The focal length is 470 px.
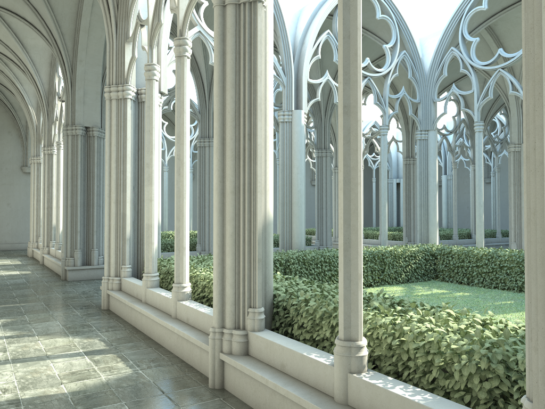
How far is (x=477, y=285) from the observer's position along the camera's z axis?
1072 centimetres

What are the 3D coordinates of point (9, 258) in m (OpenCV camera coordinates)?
(-10.42, 2.12, 18.69)

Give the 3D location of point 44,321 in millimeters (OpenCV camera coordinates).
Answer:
(-3635, 1875, 7540)

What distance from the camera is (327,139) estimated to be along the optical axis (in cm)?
1707

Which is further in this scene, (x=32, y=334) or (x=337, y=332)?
(x=32, y=334)

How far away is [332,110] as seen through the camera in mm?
17215

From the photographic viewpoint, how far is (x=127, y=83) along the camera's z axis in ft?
28.0

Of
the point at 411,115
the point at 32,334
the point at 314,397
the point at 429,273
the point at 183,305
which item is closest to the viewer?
the point at 314,397

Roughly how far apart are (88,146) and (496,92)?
17470 mm

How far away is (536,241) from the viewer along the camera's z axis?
7.40 ft

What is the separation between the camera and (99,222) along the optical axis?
12775mm

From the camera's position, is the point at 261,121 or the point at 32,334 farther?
the point at 32,334

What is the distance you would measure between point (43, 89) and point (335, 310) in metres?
15.4

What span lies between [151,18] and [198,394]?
5.56 m

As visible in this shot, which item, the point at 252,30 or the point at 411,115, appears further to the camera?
the point at 411,115

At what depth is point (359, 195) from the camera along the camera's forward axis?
342cm

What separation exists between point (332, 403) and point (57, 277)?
1148 centimetres

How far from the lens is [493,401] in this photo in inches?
119

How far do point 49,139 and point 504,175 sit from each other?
84.7 ft

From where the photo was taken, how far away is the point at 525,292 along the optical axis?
237 centimetres

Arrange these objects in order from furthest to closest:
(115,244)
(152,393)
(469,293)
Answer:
(469,293), (115,244), (152,393)

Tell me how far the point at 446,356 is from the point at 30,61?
16339mm

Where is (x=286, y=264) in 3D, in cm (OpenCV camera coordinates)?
(28, 122, 953)
